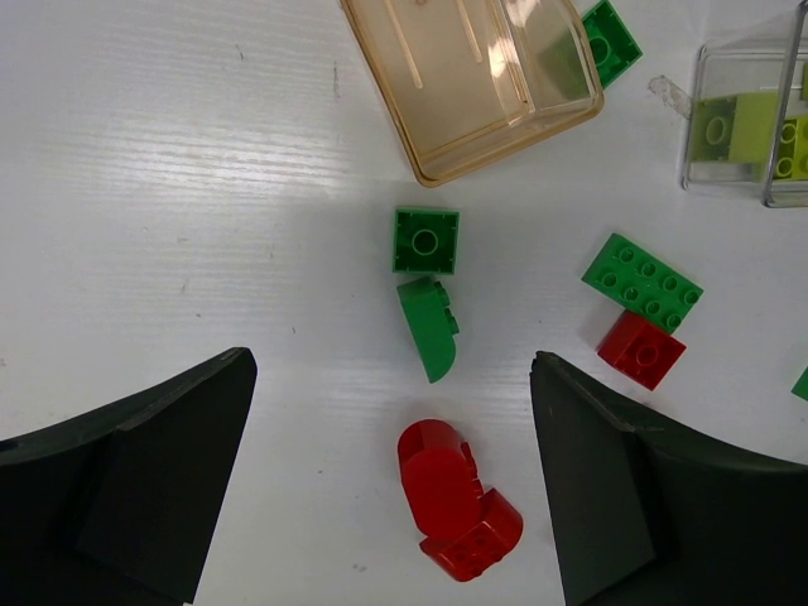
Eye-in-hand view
1. Pick the one closer to the gripper's fingertips: the peach container at <467, 76> or the green sloped brick at <432, 326>?
the green sloped brick
2. Looking at this image, is the green square brick at <426, 240> placed to the right or the left of the green plate at <641, 280>?
left
3. Relative to the rounded red brick at <448, 499>, is the gripper positioned on the left or the right in this image?
left
4. Say whether the rounded red brick at <448, 499> appears up or down from the green square brick at <426, 240> in the image.
down
5. Looking at this image, if the gripper moves 0.04 m forward, will the fingertips stop short of the green square brick at <426, 240>? (yes/no)
yes
6. Which way in the image, up or down, should the robot move the peach container at <467, 76> to put it at the green plate at <641, 280>?
down
